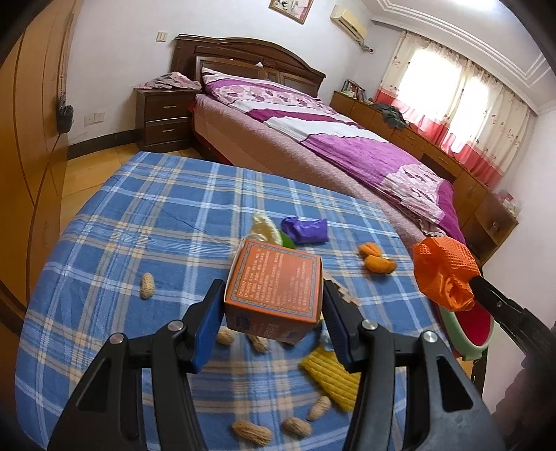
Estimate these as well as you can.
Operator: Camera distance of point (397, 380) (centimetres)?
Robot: It's about 17.4 cm away.
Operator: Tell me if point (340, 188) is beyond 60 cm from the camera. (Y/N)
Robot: Y.
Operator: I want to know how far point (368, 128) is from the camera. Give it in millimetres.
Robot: Around 2764 mm.
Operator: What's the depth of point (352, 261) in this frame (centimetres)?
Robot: Roughly 30.8 cm from the viewpoint.
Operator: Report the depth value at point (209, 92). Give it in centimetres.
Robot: I'd say 138.1 cm.
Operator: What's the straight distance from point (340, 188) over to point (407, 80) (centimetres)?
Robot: approx 317.3 cm
